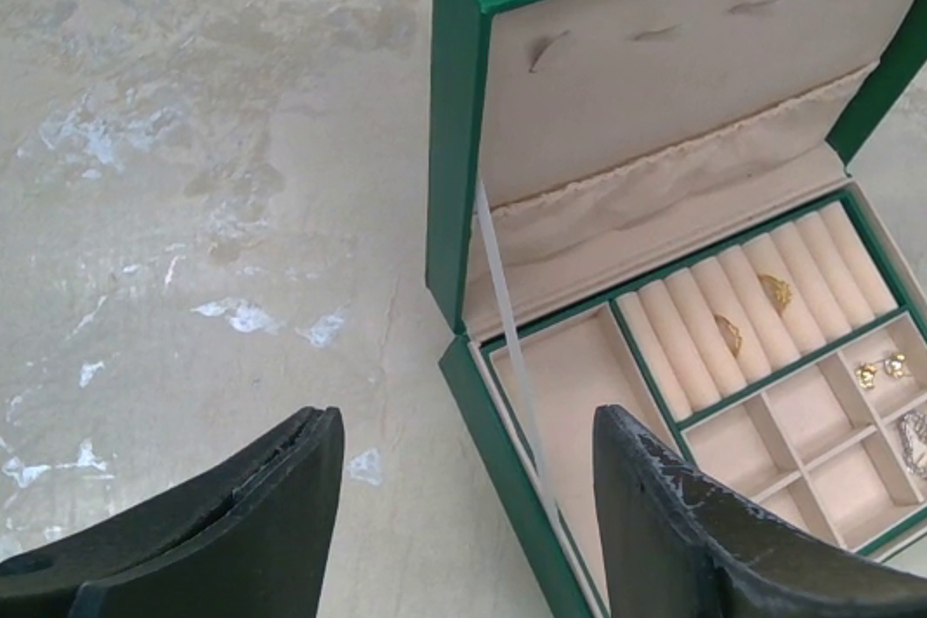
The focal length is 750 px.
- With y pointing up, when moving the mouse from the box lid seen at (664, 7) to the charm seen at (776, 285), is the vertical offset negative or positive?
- negative
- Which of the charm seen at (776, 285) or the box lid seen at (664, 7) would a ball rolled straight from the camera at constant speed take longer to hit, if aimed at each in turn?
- the charm
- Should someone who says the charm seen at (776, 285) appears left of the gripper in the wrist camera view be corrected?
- yes
